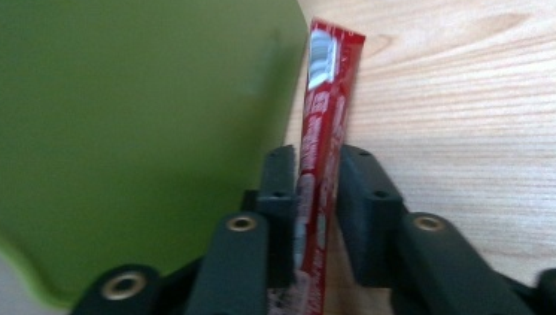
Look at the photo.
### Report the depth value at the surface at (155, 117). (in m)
Approximately 0.081 m.

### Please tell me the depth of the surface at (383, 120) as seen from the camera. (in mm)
Approximately 129 mm.

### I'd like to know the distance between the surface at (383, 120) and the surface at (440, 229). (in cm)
Approximately 7.1 cm.

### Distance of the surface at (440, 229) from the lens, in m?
Approximately 0.065 m.

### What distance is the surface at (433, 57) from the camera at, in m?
Approximately 0.135 m.

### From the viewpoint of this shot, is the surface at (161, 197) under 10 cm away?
Yep.

